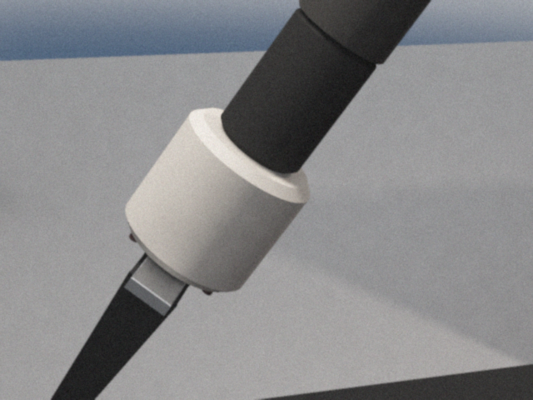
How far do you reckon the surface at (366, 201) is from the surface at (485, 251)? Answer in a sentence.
In the real scene, the surface at (366, 201) and the surface at (485, 251) are separated by 0.45 metres, point to point.

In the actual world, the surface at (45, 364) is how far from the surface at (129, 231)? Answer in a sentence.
The estimated distance from the surface at (129, 231) to the surface at (45, 364) is 0.75 metres.

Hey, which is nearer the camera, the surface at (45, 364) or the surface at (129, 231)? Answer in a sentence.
Of the surface at (45, 364) and the surface at (129, 231), the shallower in depth is the surface at (45, 364).

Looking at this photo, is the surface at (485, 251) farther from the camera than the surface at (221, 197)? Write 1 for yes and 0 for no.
1

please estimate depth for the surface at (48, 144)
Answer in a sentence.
The distance between the lens and the surface at (48, 144) is 3.82 metres.

